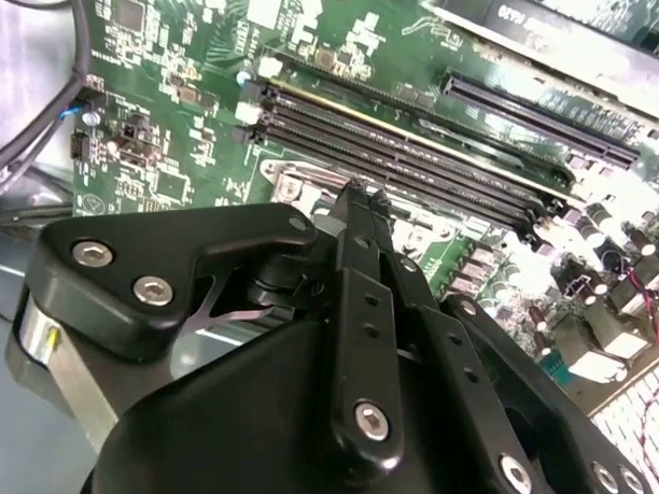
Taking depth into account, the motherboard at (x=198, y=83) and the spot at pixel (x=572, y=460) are 18.7 cm apart.
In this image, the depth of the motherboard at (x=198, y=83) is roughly 18.7 cm.
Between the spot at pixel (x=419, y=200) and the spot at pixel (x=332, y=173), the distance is 4.5 cm.
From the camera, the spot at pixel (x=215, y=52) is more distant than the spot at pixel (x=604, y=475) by 10.1 cm.
